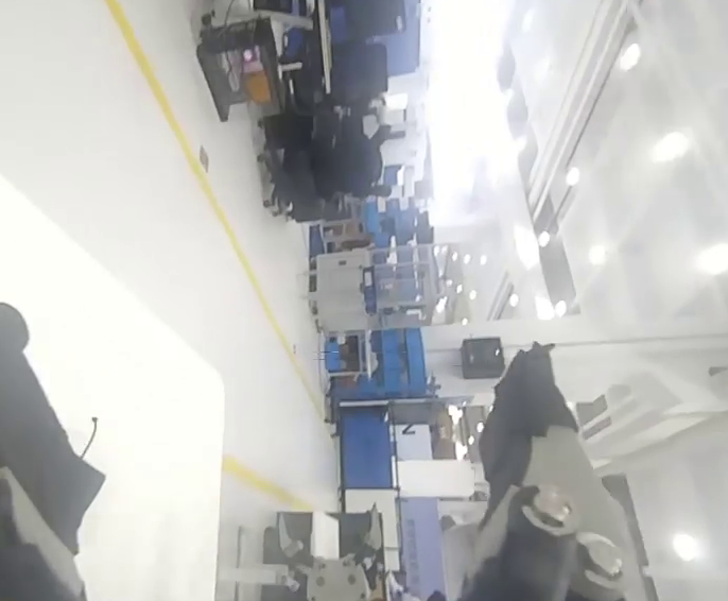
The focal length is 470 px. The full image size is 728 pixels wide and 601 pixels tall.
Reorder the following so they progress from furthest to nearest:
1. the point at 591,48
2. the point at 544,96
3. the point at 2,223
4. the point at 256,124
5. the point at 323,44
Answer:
the point at 544,96, the point at 591,48, the point at 256,124, the point at 323,44, the point at 2,223

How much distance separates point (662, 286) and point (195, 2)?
16.061ft

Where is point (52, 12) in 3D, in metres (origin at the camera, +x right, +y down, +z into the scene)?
(-1.050, -0.960, 1.502)

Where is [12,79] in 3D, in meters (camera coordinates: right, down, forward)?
(-1.038, -0.649, 1.282)

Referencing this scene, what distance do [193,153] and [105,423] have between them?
249.8cm

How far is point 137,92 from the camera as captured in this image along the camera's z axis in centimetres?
206.9

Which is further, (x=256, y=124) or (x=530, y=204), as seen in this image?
(x=530, y=204)

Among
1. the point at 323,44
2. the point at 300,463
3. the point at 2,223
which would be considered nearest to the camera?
the point at 2,223

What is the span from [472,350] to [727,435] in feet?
7.545

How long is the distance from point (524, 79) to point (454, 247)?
1.944 m

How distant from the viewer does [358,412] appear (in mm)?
6313

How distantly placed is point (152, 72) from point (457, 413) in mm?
5687

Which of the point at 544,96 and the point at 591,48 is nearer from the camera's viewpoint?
the point at 591,48

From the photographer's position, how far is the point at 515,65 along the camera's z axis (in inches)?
235.93

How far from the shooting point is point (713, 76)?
449.9cm

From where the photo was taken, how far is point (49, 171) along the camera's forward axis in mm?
1411

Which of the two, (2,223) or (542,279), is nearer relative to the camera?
(2,223)

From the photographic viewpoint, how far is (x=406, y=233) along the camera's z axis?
609.2cm

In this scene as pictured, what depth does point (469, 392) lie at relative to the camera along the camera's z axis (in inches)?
228.58

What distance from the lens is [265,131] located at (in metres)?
4.200

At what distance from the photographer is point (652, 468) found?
18.682ft

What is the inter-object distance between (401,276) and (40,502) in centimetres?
595.7

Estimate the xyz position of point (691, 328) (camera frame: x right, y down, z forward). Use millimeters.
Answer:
(2865, 301, 4907)
